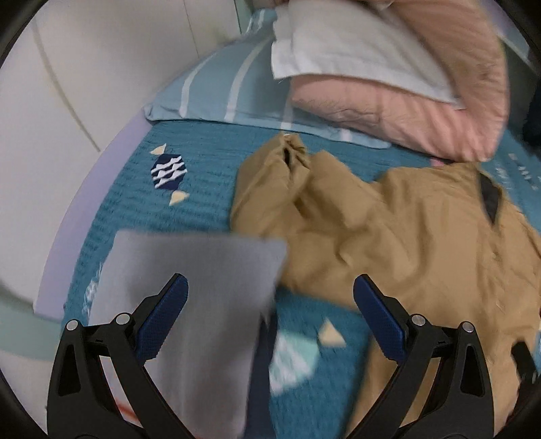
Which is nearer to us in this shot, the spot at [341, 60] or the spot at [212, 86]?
spot at [341, 60]

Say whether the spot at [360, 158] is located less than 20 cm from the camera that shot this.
No

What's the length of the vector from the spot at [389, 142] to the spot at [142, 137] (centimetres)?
48.7

